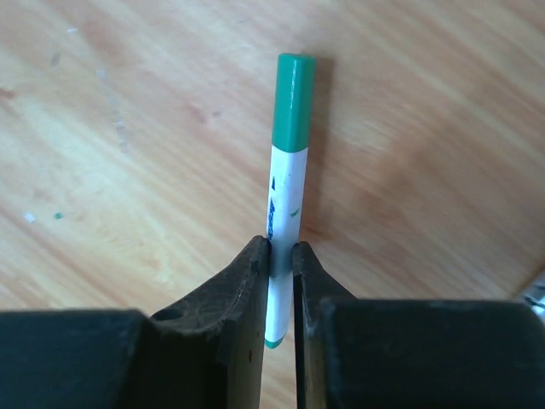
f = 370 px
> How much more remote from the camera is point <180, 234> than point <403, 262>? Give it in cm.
Point <180, 234> sits 3.9 centimeters further back.
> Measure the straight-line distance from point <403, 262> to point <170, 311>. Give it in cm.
9.8 centimeters or so.
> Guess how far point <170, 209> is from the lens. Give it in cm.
Maybe 17.7 centimeters.
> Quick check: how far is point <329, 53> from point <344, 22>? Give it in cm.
roughly 1.0 centimeters
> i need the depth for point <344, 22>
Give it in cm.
Point <344, 22> sits about 11.4 centimeters away.
